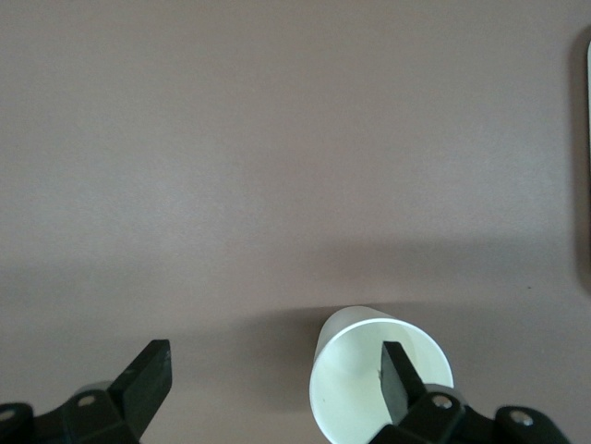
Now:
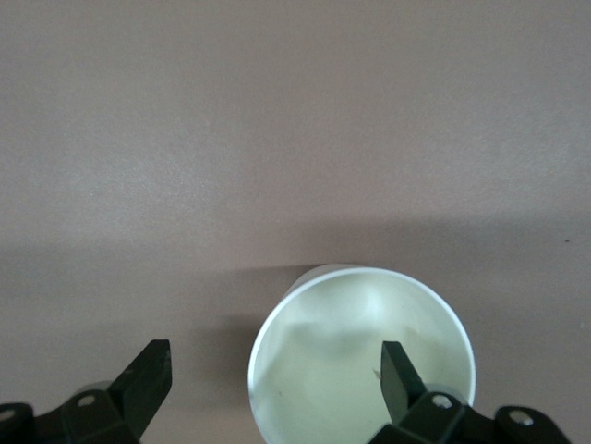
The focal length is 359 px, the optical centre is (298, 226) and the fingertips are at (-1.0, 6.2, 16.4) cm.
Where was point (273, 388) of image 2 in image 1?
[320, 399]
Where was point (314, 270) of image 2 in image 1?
[337, 314]
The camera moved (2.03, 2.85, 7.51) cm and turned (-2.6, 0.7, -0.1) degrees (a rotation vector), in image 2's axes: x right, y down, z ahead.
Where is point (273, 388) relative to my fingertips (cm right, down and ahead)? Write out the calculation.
In image 1: (320, 399)
Lens distortion: small
With the camera's turn undone = (320, 399) rotated by (2.6, -0.7, 0.1) degrees = (315, 379)
Parallax in x = 315 - 273 = 42 px
Pixels from centre = 315 - 298 = 17 px
Depth = (focal length * move right - pixels from centre * move ahead) / parallax = (359 * 2.03 - 17 * 7.51) / 42 = (728.77 - 127.67) / 42 = 601.1 / 42 = 14.3 cm
Right of the camera = (x - centre x) * depth / focal length = (273 - 298) * 14.3 / 359 = -1.0 cm
Down from the camera = (y - centre y) * depth / focal length = (388 - 226) * 14.3 / 359 = 6.5 cm
From the fingertips = (right, down, depth) - fingertips = (-1.0, 6.5, 14.3) - (-1.0, 6.2, 16.4) = (0.0, 0.3, -2.1) cm
If I closed now, would that point be between the fingertips? yes
